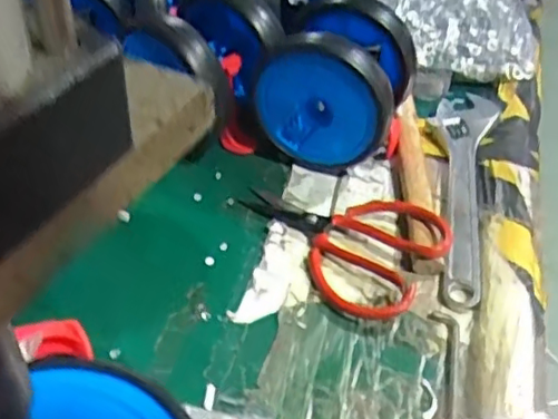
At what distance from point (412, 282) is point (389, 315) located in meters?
0.057

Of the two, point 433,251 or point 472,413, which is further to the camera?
point 433,251

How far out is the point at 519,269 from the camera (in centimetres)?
55.2

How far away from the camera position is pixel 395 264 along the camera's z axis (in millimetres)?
580

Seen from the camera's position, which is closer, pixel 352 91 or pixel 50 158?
pixel 50 158

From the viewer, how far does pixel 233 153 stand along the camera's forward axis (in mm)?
689

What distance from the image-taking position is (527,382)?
1.516ft

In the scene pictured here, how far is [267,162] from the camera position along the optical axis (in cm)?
67.4

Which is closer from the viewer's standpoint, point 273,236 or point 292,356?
point 292,356

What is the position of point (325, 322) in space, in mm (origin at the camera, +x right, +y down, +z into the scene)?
(36, 88, 526)

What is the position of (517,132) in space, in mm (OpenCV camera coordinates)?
(252, -82, 715)

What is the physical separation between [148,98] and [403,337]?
39.1 cm

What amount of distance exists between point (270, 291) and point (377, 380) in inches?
4.41

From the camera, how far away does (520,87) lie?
29.90 inches

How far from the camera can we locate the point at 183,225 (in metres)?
0.602

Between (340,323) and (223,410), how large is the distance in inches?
4.55

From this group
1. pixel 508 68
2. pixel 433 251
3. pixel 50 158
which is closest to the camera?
pixel 50 158

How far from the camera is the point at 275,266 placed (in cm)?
56.7

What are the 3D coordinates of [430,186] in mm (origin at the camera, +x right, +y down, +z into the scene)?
(143, -22, 640)

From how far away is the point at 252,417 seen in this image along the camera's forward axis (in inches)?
18.22

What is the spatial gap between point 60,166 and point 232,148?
554 millimetres

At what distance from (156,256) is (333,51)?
0.745 feet

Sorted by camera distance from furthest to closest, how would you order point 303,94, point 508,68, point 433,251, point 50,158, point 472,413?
point 508,68 > point 303,94 > point 433,251 > point 472,413 > point 50,158
